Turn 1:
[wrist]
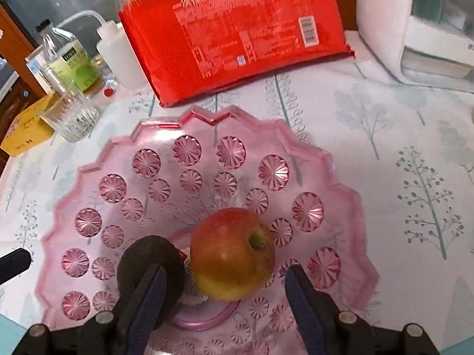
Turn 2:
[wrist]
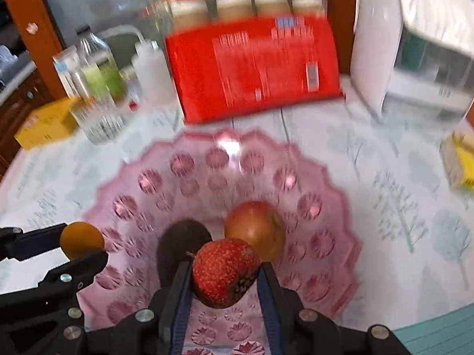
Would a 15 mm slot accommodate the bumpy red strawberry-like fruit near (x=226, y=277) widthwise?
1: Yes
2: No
2
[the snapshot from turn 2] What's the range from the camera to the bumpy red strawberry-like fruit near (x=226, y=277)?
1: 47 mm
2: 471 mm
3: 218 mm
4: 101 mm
4
